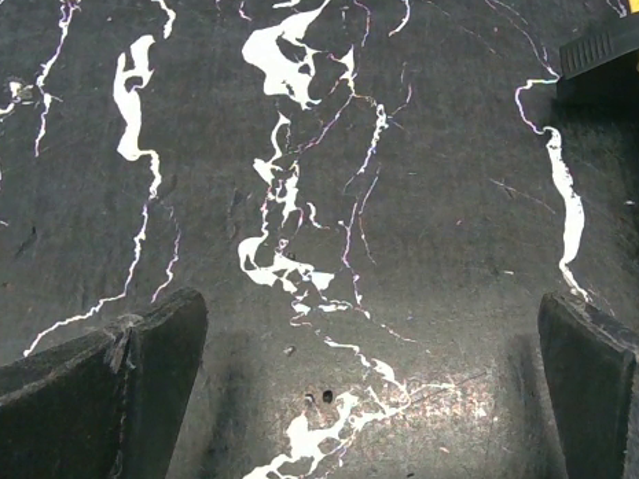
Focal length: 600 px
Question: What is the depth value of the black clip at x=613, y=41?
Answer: 165 millimetres.

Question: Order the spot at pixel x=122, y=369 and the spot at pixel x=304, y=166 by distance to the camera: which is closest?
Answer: The spot at pixel x=122, y=369.

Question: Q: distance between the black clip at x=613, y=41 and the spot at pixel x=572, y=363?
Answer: 104 millimetres.

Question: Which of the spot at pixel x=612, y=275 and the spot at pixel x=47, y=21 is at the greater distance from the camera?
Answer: The spot at pixel x=47, y=21.

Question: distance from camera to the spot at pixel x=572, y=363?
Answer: 116 millimetres.

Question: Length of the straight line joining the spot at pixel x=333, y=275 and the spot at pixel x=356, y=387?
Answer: 34 millimetres.

